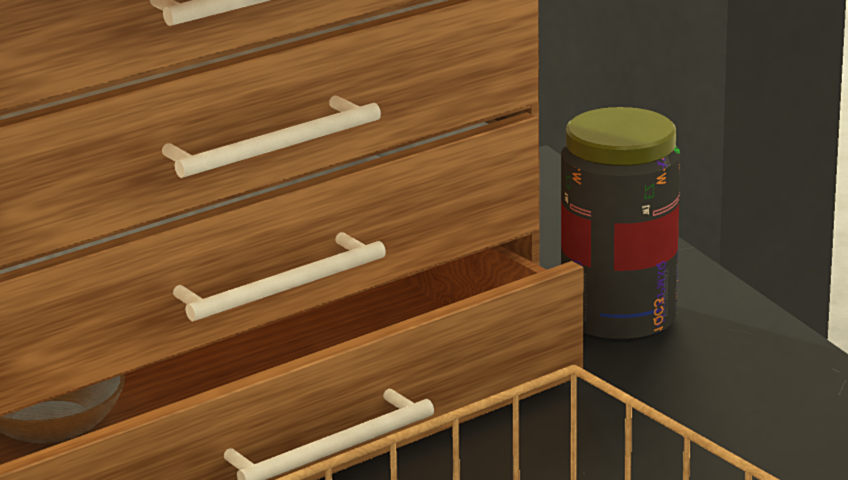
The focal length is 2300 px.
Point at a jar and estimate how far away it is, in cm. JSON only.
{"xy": [622, 220], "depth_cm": 159.6}
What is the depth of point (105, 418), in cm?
153.9
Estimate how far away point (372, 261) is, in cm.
149.4
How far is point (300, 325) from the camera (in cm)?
165.8
